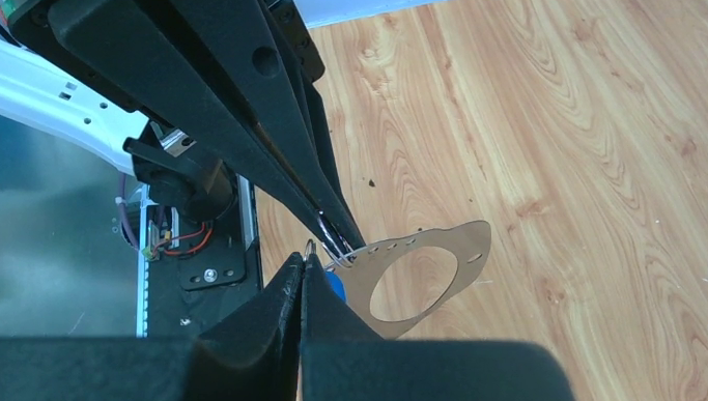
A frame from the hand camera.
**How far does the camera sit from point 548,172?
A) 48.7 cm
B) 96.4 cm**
A) 48.7 cm

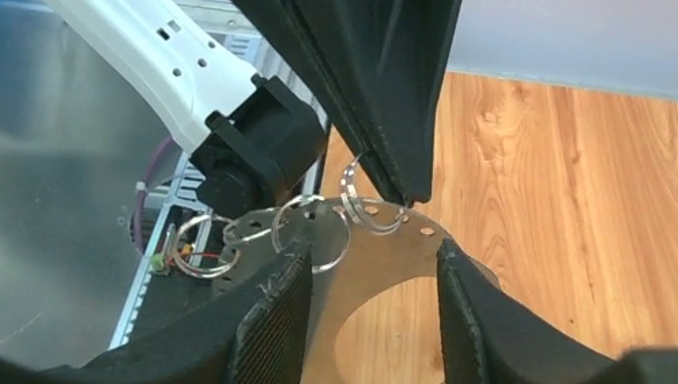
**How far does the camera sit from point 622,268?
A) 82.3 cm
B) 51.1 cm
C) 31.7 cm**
B) 51.1 cm

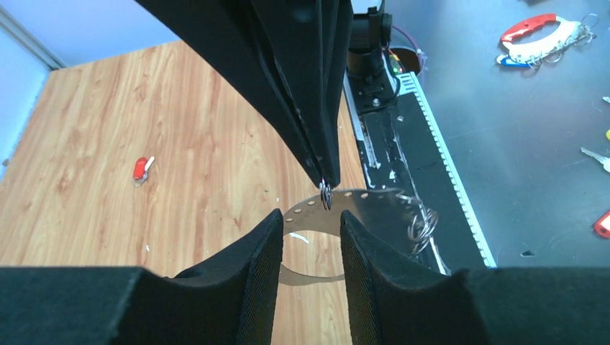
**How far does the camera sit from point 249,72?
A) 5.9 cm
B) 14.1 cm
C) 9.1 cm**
C) 9.1 cm

